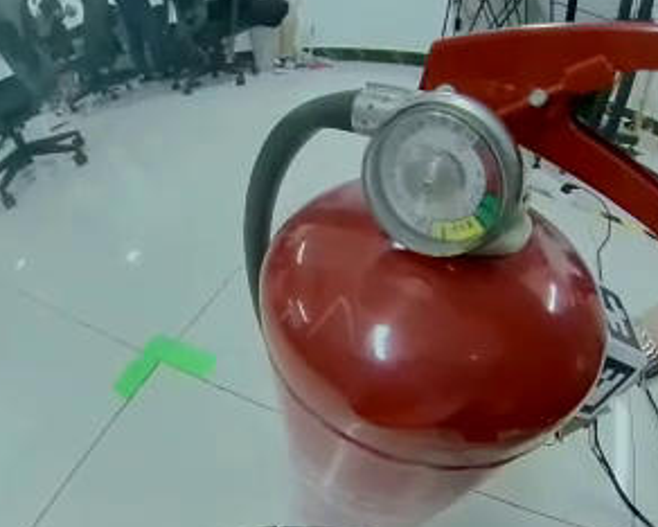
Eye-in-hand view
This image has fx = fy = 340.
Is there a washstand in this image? Nope.
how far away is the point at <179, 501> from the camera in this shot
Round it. Approximately 35 centimeters.
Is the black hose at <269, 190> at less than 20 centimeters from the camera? Yep.
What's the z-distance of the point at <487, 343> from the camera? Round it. Approximately 8 centimeters.
